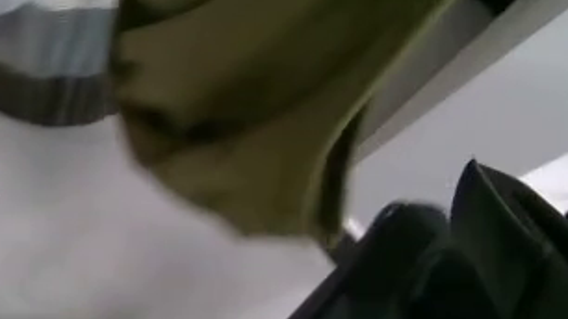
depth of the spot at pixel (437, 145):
77.9 centimeters
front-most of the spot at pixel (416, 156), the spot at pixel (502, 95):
the spot at pixel (502, 95)
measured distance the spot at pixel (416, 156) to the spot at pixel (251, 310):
34.2 centimeters
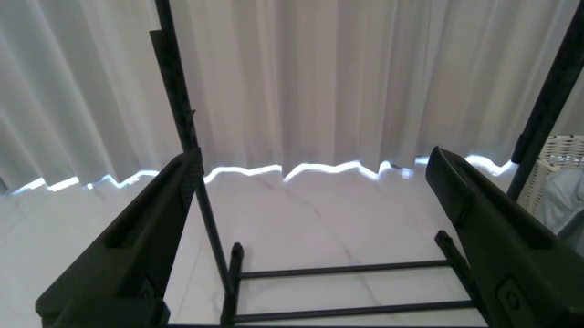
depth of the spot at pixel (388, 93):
123.3 centimeters
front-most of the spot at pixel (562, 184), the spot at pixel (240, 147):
the spot at pixel (562, 184)
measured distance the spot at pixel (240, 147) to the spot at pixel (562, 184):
113.9 centimeters
